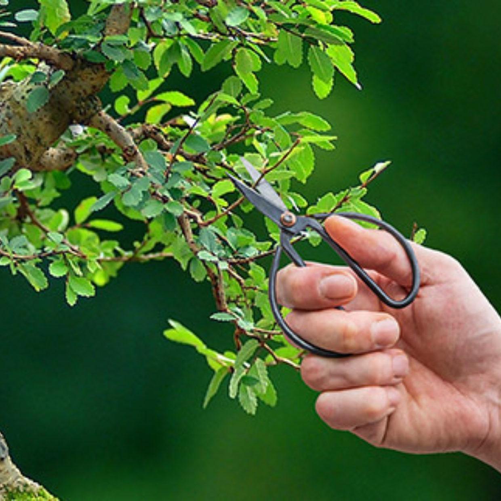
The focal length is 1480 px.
Can the hand, opened 0.1 m, get around the pruning scissors? -> Yes.
Find the true width of the serrated leaf at 344,62. (in m) Digits only. -> 0.011
The scissor blade at 258,201 is how far from the pruning scissors at 298,230? (in m) Digits only. -> 0.025
